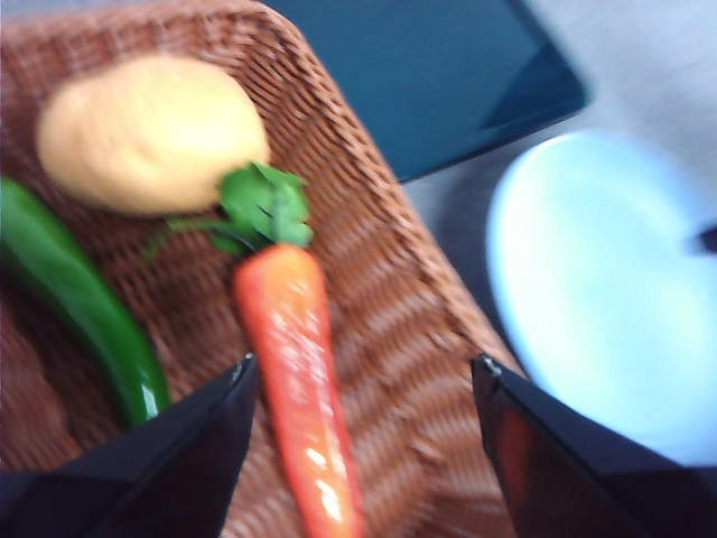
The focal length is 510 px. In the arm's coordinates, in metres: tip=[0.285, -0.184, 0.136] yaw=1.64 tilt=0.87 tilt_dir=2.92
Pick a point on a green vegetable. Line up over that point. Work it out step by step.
Green vegetable: pixel (40, 252)
Where the gripper would land: (285, 437)
Gap right in the picture ≈ -0.106 m
Gap up in the picture ≈ 0.060 m
Picture right, in the arm's axes = (cos(yaw), sin(yaw)) = (cos(1.64), sin(1.64)) = (-0.069, 0.998)
Picture up, in the arm's axes = (-sin(yaw), cos(yaw)) = (-0.998, -0.069)
Move = gap right × picture right + gap up × picture up = -0.106 × (-0.069, 0.998) + 0.060 × (-0.998, -0.069) = (-0.053, -0.110) m
Target = tip + move = (0.285, -0.184) + (-0.053, -0.110) = (0.232, -0.294) m
Length of the move = √((-0.053)² + (-0.110)²) = 0.122 m
Lined up already (within 0.02 m)? 0.122 ≥ 0.02, so no
